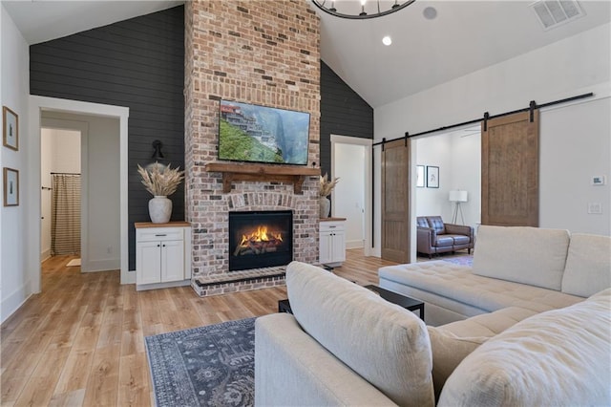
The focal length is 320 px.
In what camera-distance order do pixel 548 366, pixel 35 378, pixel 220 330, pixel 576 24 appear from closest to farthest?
pixel 548 366 < pixel 35 378 < pixel 220 330 < pixel 576 24

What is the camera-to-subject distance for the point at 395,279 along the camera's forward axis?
3.03m

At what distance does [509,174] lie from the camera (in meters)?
4.42

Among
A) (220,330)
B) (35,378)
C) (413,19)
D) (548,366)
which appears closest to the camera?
(548,366)

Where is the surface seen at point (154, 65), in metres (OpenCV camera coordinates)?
(-2.18, -1.99, 4.66)

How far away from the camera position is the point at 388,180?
253 inches

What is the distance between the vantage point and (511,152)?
440 cm

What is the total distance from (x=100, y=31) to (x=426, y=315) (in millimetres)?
5244

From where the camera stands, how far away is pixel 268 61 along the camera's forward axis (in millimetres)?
4711

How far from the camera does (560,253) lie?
7.95 ft

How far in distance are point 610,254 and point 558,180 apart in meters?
2.13

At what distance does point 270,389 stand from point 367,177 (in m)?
5.79

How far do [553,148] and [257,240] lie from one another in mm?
3987

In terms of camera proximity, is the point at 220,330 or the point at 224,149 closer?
the point at 220,330

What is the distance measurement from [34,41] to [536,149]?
20.8ft

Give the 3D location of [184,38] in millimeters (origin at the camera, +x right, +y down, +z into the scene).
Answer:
(-1793, -2444, 4793)

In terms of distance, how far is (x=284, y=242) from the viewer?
489 cm

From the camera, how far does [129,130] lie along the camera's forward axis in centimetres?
452

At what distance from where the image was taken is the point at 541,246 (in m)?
2.52

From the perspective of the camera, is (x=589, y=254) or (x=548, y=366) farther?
(x=589, y=254)

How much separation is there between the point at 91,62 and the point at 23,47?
27.5 inches

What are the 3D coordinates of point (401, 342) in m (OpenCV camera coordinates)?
(0.23, 0.33, 0.77)
